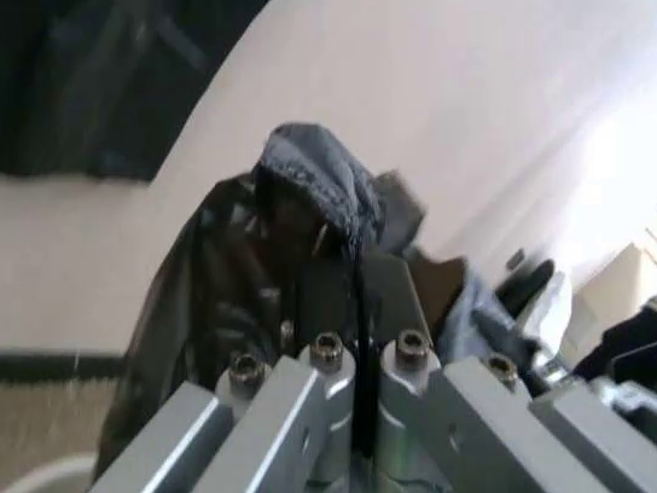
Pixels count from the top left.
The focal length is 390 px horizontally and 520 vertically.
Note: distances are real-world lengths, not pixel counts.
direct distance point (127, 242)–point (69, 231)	3 inches
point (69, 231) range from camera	18 inches
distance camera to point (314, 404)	3 inches
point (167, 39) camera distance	14 inches
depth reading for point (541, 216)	68 inches
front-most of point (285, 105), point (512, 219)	point (285, 105)
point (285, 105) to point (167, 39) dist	8 inches
